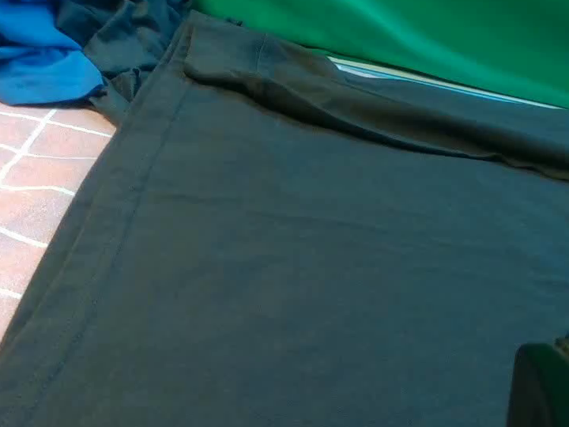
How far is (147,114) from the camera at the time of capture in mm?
472

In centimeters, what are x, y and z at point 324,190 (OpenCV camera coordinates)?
(2.5, -1.4, 45.3)

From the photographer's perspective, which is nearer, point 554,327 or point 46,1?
point 554,327

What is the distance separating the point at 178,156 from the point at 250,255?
10.0cm

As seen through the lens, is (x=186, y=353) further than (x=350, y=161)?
No

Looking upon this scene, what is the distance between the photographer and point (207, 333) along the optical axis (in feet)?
1.07

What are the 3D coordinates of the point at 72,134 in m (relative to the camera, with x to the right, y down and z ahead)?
(-0.132, -0.049, 0.450)

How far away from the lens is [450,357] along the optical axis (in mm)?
344

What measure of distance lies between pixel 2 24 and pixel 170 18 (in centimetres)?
14.8

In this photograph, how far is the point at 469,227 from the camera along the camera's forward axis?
451 mm

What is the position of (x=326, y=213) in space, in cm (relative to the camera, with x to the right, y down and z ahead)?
(2.6, 0.0, 43.2)

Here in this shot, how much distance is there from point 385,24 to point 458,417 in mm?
426

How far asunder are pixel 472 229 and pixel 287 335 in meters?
0.17

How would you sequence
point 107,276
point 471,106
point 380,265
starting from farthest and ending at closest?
point 471,106, point 380,265, point 107,276

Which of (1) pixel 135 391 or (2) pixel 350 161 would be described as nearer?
(1) pixel 135 391

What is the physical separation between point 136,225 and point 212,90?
6.60 inches

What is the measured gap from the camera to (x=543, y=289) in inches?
16.09

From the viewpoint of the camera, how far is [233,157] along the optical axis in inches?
18.10

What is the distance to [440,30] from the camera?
64.7 cm

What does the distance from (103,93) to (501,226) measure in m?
0.28

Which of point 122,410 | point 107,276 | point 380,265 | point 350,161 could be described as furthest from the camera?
point 350,161

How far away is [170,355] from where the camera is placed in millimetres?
310

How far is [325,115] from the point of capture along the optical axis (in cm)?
52.0
